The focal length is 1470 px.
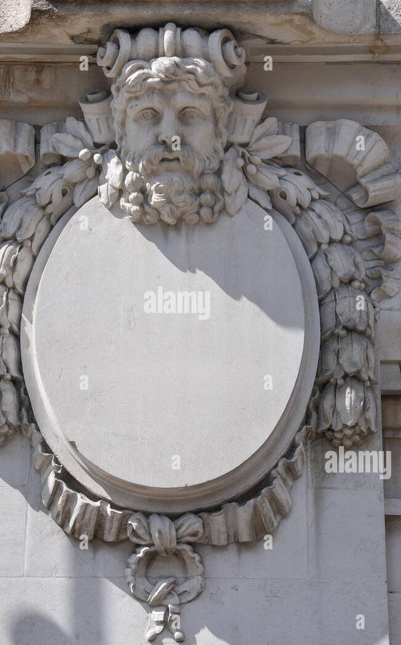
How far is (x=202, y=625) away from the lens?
826 centimetres

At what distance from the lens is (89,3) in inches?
337

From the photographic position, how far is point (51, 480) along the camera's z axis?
846 cm

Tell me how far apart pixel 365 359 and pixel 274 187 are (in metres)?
1.18

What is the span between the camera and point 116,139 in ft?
28.8

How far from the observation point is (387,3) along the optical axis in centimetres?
877

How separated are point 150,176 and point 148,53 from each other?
72 cm

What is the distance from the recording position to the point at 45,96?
9.10m

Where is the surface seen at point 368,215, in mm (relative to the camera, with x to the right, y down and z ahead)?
(1025, -655, 8991)

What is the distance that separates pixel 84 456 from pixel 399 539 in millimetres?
1923

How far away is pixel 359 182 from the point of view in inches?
356

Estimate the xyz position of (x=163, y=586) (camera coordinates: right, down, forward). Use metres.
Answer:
(-0.21, 1.48, 8.25)

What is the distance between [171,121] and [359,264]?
1.43 meters

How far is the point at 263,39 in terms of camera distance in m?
8.79

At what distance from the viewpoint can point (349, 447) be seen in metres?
8.57

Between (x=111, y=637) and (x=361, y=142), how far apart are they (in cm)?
330

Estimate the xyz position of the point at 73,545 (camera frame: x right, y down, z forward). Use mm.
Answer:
(-725, 1281, 8419)

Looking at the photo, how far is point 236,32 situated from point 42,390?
2.41 meters
